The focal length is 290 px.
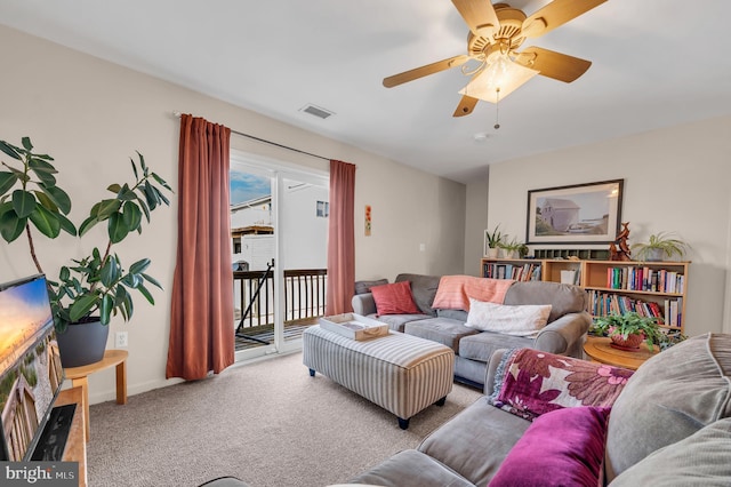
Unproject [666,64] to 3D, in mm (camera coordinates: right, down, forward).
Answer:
(2105, -1250, 2020)

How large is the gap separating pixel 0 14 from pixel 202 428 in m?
2.76

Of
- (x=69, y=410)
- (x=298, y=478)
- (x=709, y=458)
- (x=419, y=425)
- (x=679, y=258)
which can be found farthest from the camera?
(x=679, y=258)

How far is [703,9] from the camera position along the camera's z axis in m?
1.56

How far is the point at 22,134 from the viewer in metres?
1.83

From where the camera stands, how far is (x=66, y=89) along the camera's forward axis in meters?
1.96

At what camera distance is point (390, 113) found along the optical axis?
9.30ft

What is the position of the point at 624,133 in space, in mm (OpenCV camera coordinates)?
(2900, -1236, 3236)

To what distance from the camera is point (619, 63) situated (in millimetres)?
2029

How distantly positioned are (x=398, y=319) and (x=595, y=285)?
247 centimetres

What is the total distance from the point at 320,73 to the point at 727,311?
4263mm

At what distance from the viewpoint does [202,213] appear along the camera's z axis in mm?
2447

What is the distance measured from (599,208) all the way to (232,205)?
4.23 m

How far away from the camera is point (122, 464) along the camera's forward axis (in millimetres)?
1508

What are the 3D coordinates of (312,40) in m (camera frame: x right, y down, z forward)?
(-0.34, -1.31, 1.87)

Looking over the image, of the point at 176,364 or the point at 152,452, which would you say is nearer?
the point at 152,452

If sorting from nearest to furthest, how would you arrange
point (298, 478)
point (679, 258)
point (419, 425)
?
point (298, 478), point (419, 425), point (679, 258)

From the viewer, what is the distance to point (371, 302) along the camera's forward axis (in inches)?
133

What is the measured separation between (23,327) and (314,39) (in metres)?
1.98

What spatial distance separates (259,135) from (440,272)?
142 inches

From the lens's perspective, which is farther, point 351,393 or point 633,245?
point 633,245

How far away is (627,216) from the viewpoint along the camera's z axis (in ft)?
10.9

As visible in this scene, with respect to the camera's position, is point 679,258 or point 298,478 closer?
point 298,478
